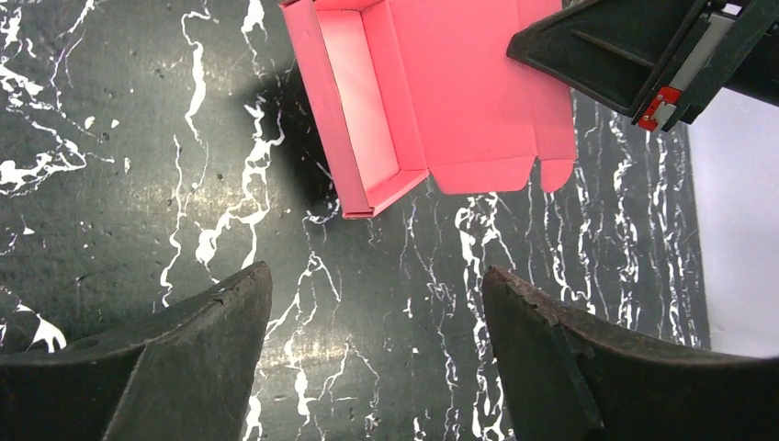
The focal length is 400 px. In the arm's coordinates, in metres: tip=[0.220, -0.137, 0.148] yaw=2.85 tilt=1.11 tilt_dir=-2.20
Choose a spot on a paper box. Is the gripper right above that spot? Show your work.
Paper box: at (428, 106)
Going straight down, the gripper lands at: (265, 273)
Gap right in the picture ≈ 0.086 m
Gap up in the picture ≈ 0.113 m
Picture right, in the arm's axes = (cos(yaw), sin(yaw)) = (cos(2.85), sin(2.85)) = (-0.958, 0.287)
Picture up, in the arm's axes = (-sin(yaw), cos(yaw)) = (-0.287, -0.958)
Move = gap right * picture right + gap up * picture up = 0.086 * (-0.958, 0.287) + 0.113 * (-0.287, -0.958) = (-0.115, -0.084) m
Goal = tip + move = (0.220, -0.137) + (-0.115, -0.084) = (0.105, -0.221) m
Distance to move = sqrt((-0.115)^2 + (-0.084)^2) = 0.142 m
Lined up (within 0.02 m)? 0.142 >= 0.02, so no
